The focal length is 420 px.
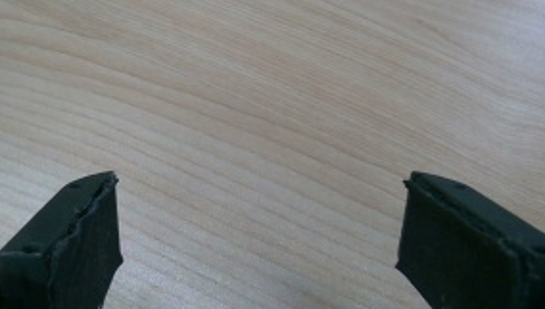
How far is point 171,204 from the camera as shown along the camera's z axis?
142 mm

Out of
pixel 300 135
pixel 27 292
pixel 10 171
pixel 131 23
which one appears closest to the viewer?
pixel 27 292

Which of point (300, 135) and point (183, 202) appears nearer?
point (183, 202)

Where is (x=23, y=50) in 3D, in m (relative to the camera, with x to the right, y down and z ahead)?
(-0.109, -0.046, 0.172)

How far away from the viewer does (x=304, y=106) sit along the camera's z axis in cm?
17.7

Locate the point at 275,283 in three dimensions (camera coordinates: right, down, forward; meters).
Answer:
(0.001, 0.041, 0.132)

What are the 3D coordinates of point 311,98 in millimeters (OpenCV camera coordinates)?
(16, -23, 181)

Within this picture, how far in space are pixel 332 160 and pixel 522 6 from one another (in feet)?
0.52

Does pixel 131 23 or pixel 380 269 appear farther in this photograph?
pixel 131 23

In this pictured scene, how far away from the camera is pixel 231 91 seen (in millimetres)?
177

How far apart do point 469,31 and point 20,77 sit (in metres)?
0.21

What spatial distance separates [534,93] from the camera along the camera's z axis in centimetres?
20.3

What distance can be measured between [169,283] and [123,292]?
0.01 meters

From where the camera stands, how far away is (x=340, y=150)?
16.7 cm

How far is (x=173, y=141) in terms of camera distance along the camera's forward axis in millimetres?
157

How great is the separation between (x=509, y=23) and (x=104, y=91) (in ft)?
0.68

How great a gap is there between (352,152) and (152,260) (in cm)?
8.6

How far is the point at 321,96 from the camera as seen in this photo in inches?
7.17

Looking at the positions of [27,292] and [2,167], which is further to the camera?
[2,167]

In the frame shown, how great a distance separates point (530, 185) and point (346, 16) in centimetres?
11.2

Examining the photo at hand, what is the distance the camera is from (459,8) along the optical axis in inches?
9.23

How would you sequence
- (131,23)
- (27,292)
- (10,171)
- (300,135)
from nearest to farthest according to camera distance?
(27,292), (10,171), (300,135), (131,23)

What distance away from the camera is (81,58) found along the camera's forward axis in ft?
0.57
